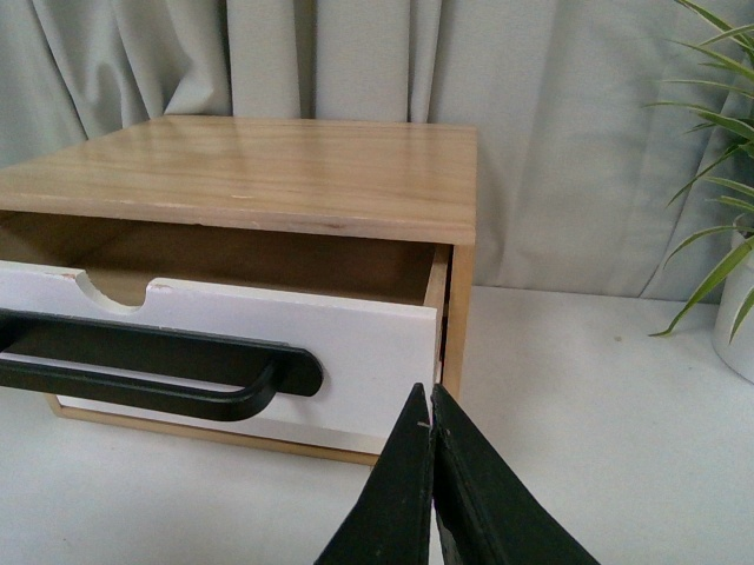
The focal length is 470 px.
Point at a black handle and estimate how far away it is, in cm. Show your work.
Position in the image: (263, 367)
Opposite edges: (153, 409), (163, 329)
Apparent span = √((163 - 153)² + (409 - 329)²) = 81 px
Real span ≈ 4.0 cm
Depth = focal length × real span / apparent span = 470 × 4.0 / 81 = 23.2 cm
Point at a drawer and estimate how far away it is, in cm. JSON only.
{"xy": [333, 314], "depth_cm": 20.6}
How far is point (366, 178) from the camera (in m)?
0.32
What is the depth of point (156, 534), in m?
0.32
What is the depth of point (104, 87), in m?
0.52
